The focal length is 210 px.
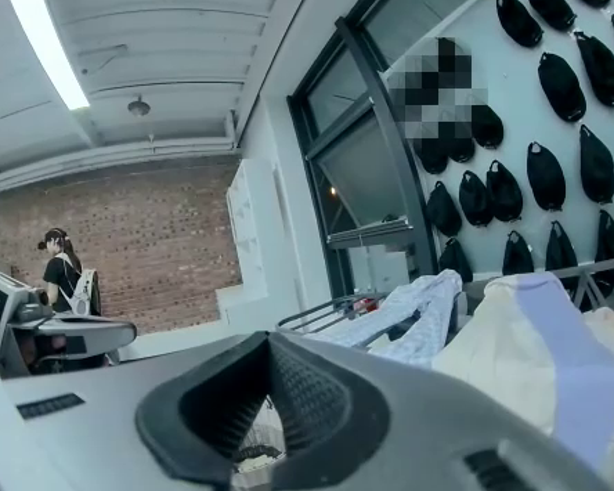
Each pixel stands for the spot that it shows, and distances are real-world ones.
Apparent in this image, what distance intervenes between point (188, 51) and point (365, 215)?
6.900ft

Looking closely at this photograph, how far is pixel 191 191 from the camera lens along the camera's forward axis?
234.6 cm

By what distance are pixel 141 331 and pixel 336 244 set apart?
2.42 meters

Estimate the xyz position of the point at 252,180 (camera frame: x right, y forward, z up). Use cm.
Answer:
(-44.3, 161.8, 53.9)

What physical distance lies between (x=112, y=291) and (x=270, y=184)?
2.23 m

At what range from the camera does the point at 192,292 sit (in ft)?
7.49

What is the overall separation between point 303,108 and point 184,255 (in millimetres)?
2170

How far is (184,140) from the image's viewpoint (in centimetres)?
194.6

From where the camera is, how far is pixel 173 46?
103.1 cm

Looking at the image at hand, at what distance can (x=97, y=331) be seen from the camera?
0.425 feet

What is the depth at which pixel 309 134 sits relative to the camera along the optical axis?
1.87m

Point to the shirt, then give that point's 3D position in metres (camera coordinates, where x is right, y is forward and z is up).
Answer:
[432, 310], at (0.308, 0.479, -0.160)

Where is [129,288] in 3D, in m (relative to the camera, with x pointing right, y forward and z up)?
(-2.055, 1.895, -0.554)

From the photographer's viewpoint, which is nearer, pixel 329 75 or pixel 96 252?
pixel 329 75

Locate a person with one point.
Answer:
(61, 270)

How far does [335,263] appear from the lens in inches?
74.57

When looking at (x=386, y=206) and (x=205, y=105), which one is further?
(x=205, y=105)

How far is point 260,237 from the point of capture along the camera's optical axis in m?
1.62

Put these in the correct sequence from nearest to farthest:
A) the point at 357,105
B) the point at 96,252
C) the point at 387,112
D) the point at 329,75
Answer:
the point at 387,112 < the point at 357,105 < the point at 329,75 < the point at 96,252
